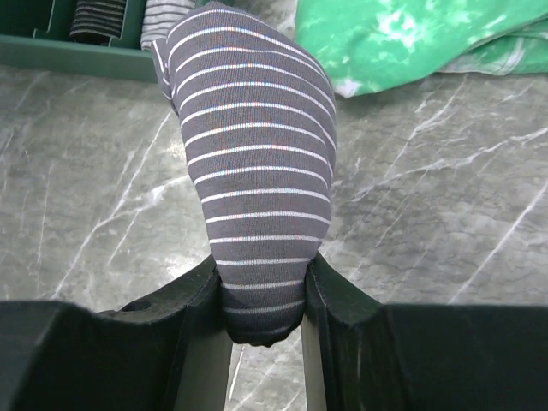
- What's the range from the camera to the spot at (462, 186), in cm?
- Approx. 27.1 centimetres
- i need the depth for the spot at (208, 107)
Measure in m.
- Approx. 0.097 metres
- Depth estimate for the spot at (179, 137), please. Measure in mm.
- Approx. 304 millimetres
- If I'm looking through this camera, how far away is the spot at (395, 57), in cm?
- Approx. 24.9 centimetres
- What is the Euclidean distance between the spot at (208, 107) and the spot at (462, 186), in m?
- Approx. 0.243 metres
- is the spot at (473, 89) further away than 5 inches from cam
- Yes
